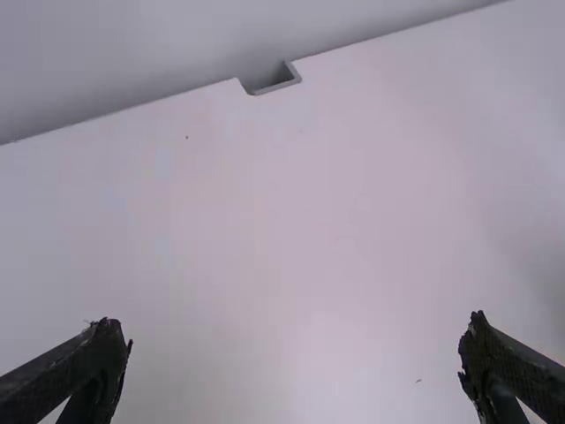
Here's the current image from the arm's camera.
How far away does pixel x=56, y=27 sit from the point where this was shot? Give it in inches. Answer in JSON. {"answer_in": 10.3}
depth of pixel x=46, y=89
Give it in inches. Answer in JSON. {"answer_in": 11.7}
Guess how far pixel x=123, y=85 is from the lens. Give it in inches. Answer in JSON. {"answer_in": 13.1}
